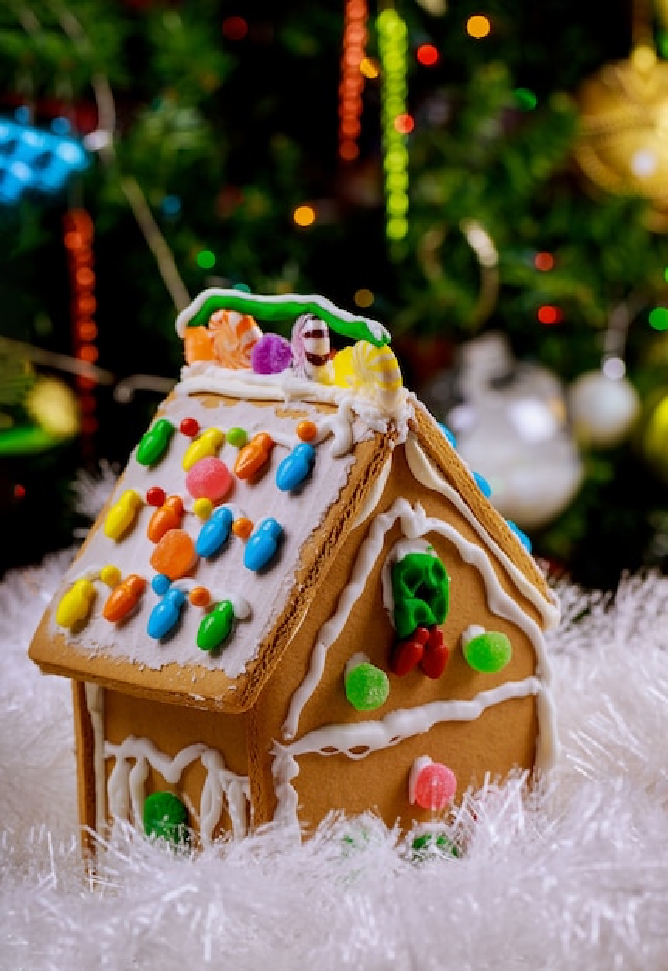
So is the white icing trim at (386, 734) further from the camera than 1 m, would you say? no
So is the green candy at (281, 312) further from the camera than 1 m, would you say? no
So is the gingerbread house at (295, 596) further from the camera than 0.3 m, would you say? yes
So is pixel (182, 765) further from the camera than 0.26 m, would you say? yes
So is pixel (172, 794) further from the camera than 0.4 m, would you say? yes
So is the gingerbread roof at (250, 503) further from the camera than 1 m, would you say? no
